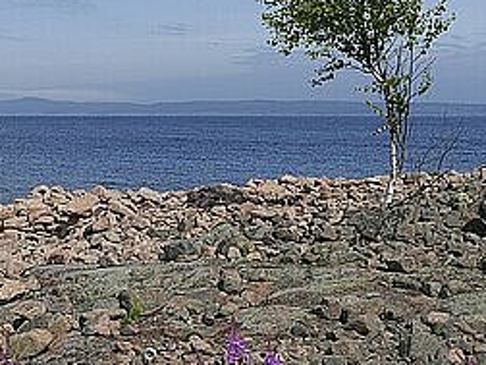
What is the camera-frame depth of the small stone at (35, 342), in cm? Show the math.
Opposite edges: (10, 350), (54, 335)
Actual size across the line of sight ≈ 38.7 cm
Apparent size = √((54 − 10)² + (350 − 335)²) = 46 px
Focal length ≈ 1020 px
Distance from the camera = focal length × actual size / apparent size = 1020 × 38.7 / 46 = 858.1 cm
